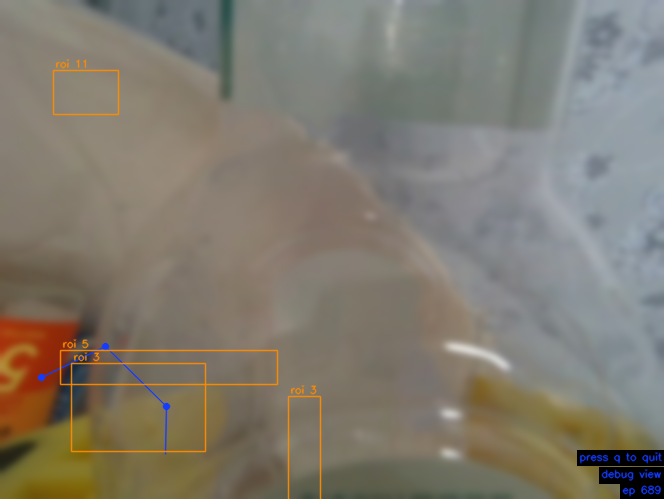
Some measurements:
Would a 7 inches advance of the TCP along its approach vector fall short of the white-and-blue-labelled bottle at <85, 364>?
no

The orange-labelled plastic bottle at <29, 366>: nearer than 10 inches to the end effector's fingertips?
yes

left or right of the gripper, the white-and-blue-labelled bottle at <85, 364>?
left

